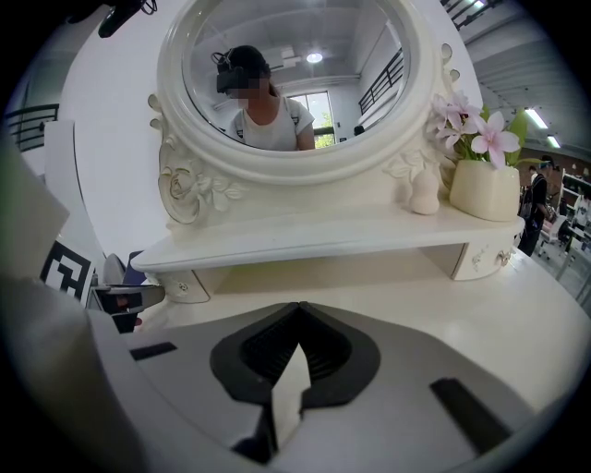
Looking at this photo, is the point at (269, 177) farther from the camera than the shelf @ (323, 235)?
yes
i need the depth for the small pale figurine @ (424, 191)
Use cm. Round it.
14 cm
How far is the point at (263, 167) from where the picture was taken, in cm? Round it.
19 cm
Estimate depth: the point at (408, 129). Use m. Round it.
0.14 m
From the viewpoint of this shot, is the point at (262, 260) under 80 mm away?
no
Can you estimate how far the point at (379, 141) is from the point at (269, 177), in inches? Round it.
7 in
